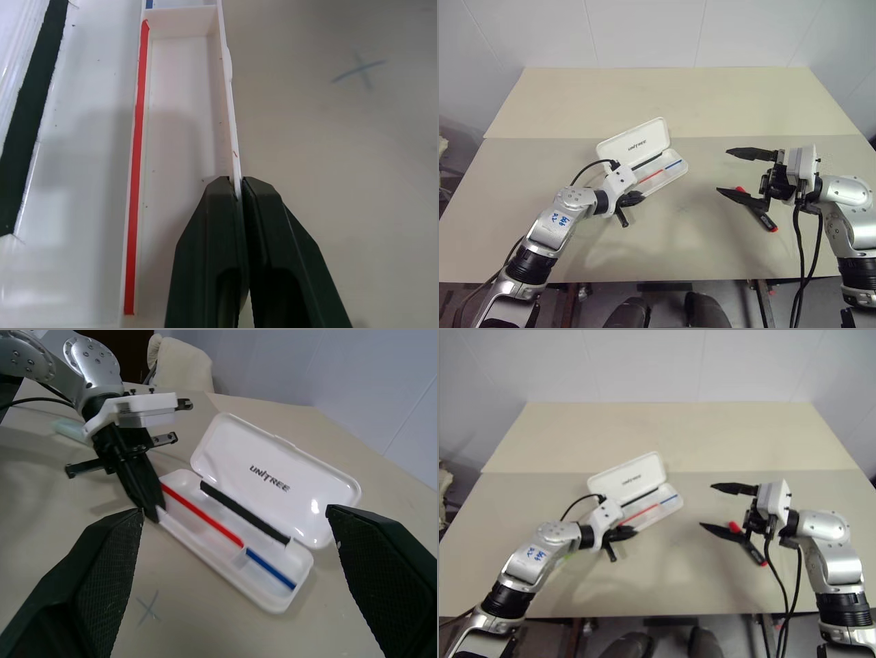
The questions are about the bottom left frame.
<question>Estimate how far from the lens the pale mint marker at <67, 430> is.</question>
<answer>36.6 cm</answer>
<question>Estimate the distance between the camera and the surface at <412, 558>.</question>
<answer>6.2 cm</answer>
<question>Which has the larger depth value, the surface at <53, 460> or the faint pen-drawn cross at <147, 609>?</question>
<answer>the surface at <53, 460></answer>
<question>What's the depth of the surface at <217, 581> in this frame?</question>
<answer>25.6 cm</answer>
